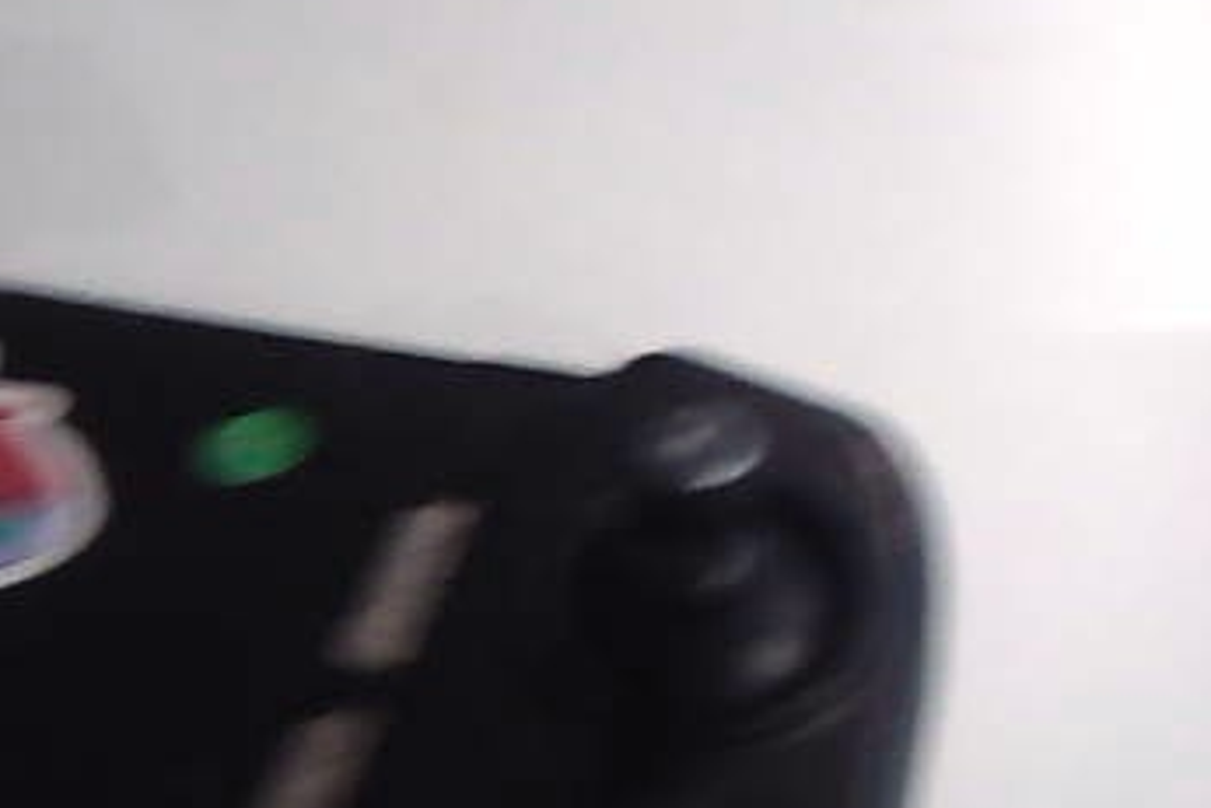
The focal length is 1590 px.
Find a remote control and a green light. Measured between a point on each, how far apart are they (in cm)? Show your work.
Remote control: pixel (362, 750), depth ≈ 14.4 cm
Green light: pixel (253, 445), depth ≈ 16.8 cm
Difference across the image ≈ 3.4 cm
Depth difference = 16.8 - 14.4 = 2.4 cm
Total distance = √(difference across the image² + depth difference²) = √(3.4² + 2.4²) = 4.2 cm
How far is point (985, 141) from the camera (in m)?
0.23
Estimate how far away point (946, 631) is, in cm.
18.4
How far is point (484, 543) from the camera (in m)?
0.16
